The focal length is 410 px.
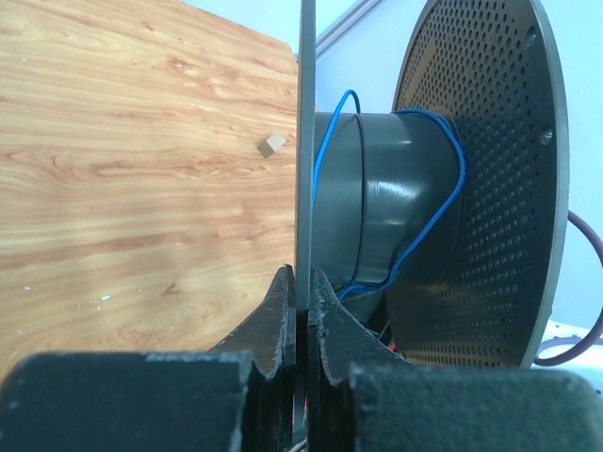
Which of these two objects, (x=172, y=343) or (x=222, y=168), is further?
(x=222, y=168)

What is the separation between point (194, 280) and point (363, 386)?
1.620 feet

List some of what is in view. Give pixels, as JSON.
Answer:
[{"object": "thin blue cable", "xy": [463, 170]}]

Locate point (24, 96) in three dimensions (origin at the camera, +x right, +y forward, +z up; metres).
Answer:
(-0.302, 0.443, 0.141)

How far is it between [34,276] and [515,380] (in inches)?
17.25

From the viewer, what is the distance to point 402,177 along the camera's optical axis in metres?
0.169

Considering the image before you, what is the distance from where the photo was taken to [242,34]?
2.720 feet

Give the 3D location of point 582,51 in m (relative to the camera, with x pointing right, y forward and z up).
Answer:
(0.480, 0.685, 0.299)

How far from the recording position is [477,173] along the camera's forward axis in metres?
0.145

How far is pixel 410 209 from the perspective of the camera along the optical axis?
0.170 meters

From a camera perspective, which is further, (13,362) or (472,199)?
(13,362)

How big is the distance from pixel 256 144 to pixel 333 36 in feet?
1.408

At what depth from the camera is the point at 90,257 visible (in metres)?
0.423

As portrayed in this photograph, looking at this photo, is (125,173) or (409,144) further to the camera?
(125,173)

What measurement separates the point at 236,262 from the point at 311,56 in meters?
0.479

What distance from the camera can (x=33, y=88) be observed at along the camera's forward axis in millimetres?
456

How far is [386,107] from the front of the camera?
36.19 inches

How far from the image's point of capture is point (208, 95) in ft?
2.203
